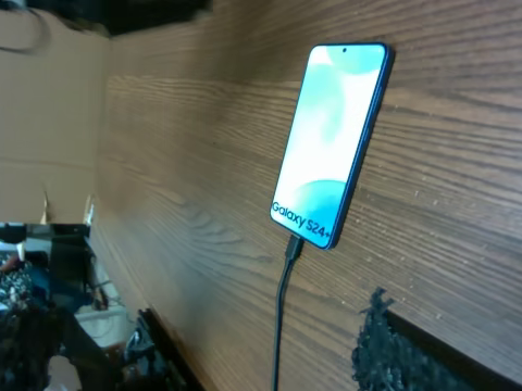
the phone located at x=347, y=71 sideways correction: right: 0.102 m
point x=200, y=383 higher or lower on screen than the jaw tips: lower
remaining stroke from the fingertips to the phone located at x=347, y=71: 0.209 m
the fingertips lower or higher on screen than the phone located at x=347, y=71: lower
